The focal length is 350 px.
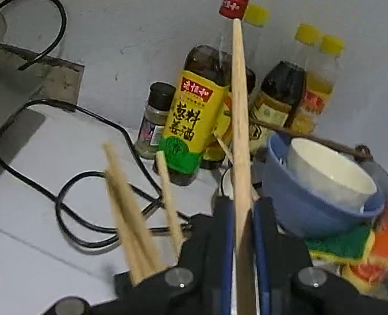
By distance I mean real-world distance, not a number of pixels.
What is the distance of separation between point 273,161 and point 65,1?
0.378 metres

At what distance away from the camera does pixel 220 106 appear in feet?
1.402

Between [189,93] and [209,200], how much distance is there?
15.0 centimetres

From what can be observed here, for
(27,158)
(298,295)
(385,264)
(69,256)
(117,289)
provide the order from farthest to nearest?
1. (27,158)
2. (385,264)
3. (69,256)
4. (117,289)
5. (298,295)

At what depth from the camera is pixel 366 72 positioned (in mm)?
525

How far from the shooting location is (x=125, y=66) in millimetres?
526

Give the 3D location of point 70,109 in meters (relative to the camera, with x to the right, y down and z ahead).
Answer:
(-0.203, -0.073, 0.551)

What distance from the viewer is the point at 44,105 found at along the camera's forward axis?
1.761 feet

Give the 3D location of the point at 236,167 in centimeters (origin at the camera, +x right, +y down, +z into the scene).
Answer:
(1.7, 0.4, 14.4)

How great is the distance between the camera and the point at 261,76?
0.524m

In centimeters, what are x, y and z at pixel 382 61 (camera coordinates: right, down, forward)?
(31.5, -15.6, 51.4)

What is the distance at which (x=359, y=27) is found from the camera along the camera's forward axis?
19.11 inches

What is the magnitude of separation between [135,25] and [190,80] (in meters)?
0.156

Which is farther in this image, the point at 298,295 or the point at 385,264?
the point at 385,264

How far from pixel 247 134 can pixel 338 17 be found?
43.2 cm

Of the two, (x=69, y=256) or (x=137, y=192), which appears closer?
(x=69, y=256)

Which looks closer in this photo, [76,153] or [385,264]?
[385,264]

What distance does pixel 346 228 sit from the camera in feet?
1.187

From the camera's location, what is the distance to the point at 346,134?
1.931 ft

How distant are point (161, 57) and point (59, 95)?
0.589ft

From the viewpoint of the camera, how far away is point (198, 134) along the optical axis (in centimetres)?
44.2

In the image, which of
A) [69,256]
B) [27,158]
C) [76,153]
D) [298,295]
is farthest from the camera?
[76,153]

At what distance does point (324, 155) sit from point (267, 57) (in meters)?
0.176
